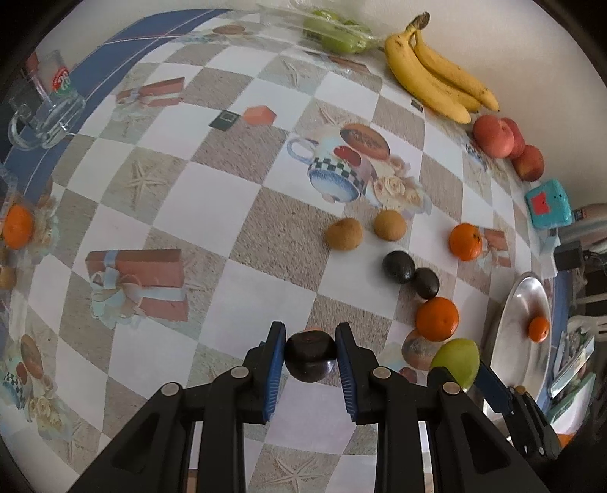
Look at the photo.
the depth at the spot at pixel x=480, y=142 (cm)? The camera is 25.1 cm from the spot at pixel x=480, y=142.
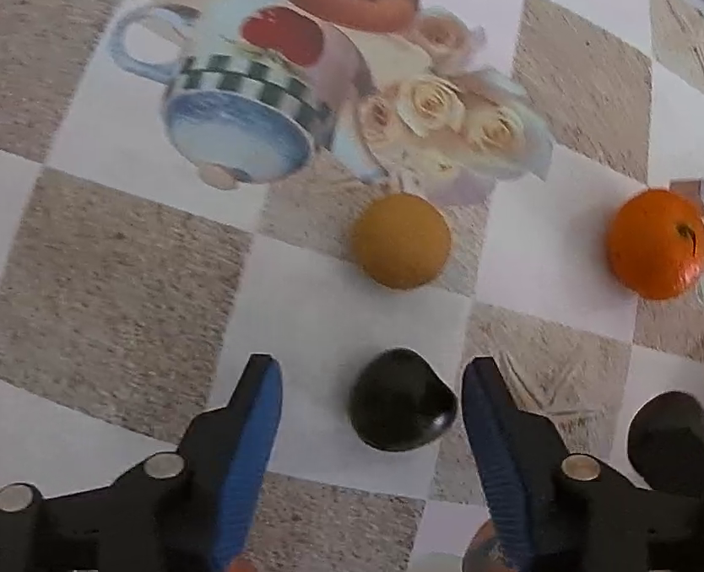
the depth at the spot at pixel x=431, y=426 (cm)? The camera is 12.8 cm from the spot at pixel x=431, y=426.
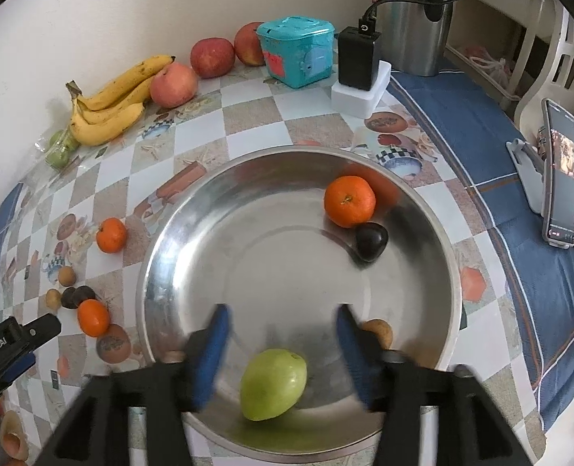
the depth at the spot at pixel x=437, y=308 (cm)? The camera is 14.4 cm from the spot at pixel x=437, y=308.
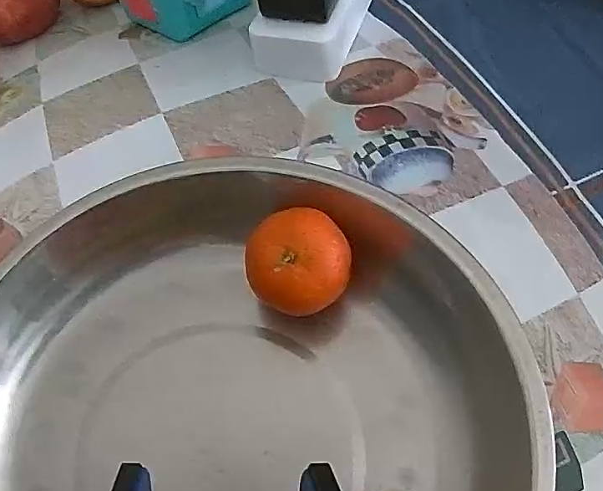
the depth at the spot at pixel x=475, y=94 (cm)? The camera is 26.9 cm from the spot at pixel x=475, y=94.
